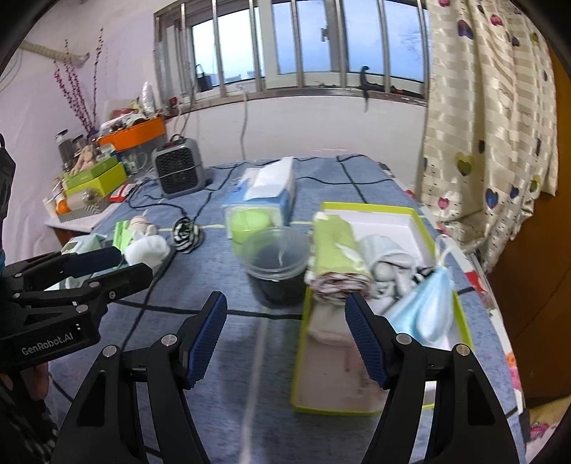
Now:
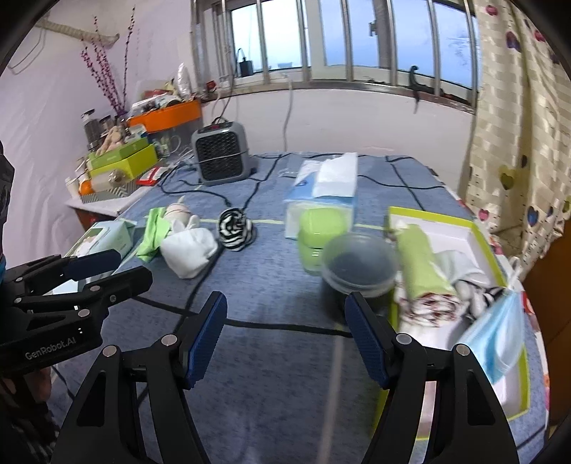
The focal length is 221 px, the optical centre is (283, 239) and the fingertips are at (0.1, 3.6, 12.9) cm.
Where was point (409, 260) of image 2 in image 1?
[318, 246]
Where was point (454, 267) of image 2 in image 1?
[373, 250]
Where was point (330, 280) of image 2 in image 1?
[246, 268]
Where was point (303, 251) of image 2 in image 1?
[236, 248]
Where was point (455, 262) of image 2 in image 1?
[375, 246]
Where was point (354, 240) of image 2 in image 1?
[270, 233]
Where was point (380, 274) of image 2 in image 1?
[289, 260]
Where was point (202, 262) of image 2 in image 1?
[156, 264]
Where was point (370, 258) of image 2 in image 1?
[281, 247]
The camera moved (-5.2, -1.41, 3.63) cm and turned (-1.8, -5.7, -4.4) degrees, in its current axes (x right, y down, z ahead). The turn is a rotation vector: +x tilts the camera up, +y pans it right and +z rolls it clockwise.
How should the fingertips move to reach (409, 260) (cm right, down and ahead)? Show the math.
Match in image 1: (318, 246)
Lens distortion: too large to triangulate
Depth ≈ 15.6 cm
Right of the camera ≈ 10.2 cm
Down from the camera ≈ 1.7 cm
Offset = (right, down, depth) − fingertips = (10.2, 1.7, 15.6) − (0.1, 3.6, 12.9) = (10.1, -1.9, 2.7) cm
Would closing now pinch that exact spot? no
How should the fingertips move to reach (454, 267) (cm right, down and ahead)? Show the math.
Match in image 1: (373, 250)
Lens distortion: too large to triangulate
Depth ≈ 15.9 cm
Right of the camera ≈ 15.9 cm
Down from the camera ≈ 2.6 cm
Offset = (right, down, depth) − fingertips = (15.9, 2.6, 15.9) − (0.1, 3.6, 12.9) = (15.8, -1.0, 3.0) cm
Would closing now pinch that exact spot? no
